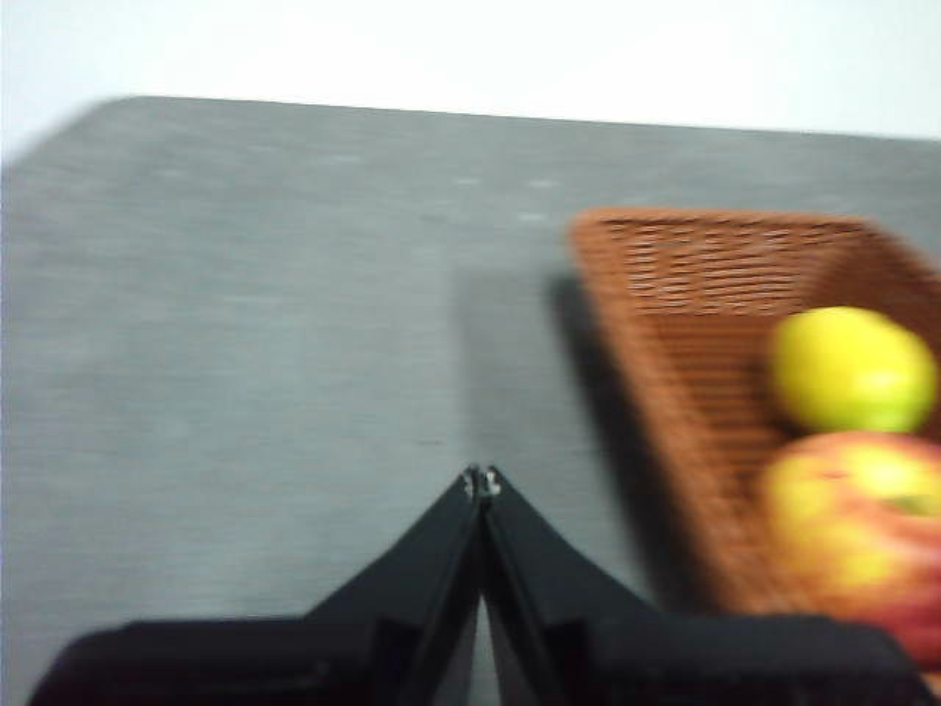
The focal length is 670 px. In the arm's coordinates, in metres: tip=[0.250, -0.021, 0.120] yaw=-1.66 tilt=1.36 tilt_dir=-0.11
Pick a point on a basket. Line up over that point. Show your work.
Basket: pixel (677, 325)
Where the gripper would land: below the picture
Error right in the picture: about 0.122 m
Error up in the picture: about 0.235 m
Picture right, in the arm's axes = (cos(yaw), sin(yaw)) = (cos(-1.66), sin(-1.66)) = (-0.089, -0.996)
Picture up, in the arm's axes = (-sin(yaw), cos(yaw)) = (0.996, -0.089)
Move = error right * picture right + error up * picture up = 0.122 * (-0.089, -0.996) + 0.235 * (0.996, -0.089) = (0.223, -0.142) m
Goal = tip + move = (0.250, -0.021) + (0.223, -0.142) = (0.473, -0.163) m
Distance to move = sqrt(0.223^2 + (-0.142)^2) = 0.264 m
Lined up before the move (within 0.02 m)? 0.264 >= 0.02, so no
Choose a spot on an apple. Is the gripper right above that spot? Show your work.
Apple: pixel (860, 521)
Where the gripper would land: below the picture
Error right in the picture: about 0.129 m
Error up in the picture: about 0.056 m
Picture right, in the arm's axes = (cos(yaw), sin(yaw)) = (cos(-1.66), sin(-1.66)) = (-0.089, -0.996)
Picture up, in the arm's axes = (-sin(yaw), cos(yaw)) = (0.996, -0.089)
Move = error right * picture right + error up * picture up = 0.129 * (-0.089, -0.996) + 0.056 * (0.996, -0.089) = (0.044, -0.133) m
Goal = tip + move = (0.250, -0.021) + (0.044, -0.133) = (0.294, -0.154) m
Distance to move = sqrt(0.044^2 + (-0.133)^2) = 0.140 m
Lined up (within 0.02 m)? 0.140 >= 0.02, so no
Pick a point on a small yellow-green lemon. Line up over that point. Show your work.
Small yellow-green lemon: pixel (852, 369)
Where the gripper would land: below the picture
Error right in the picture: about 0.157 m
Error up in the picture: about 0.131 m
Picture right, in the arm's axes = (cos(yaw), sin(yaw)) = (cos(-1.66), sin(-1.66)) = (-0.089, -0.996)
Picture up, in the arm's axes = (-sin(yaw), cos(yaw)) = (0.996, -0.089)
Move = error right * picture right + error up * picture up = 0.157 * (-0.089, -0.996) + 0.131 * (0.996, -0.089) = (0.117, -0.168) m
Goal = tip + move = (0.250, -0.021) + (0.117, -0.168) = (0.367, -0.189) m
Distance to move = sqrt(0.117^2 + (-0.168)^2) = 0.205 m
Lined up before the move (within 0.02 m)? 0.205 >= 0.02, so no
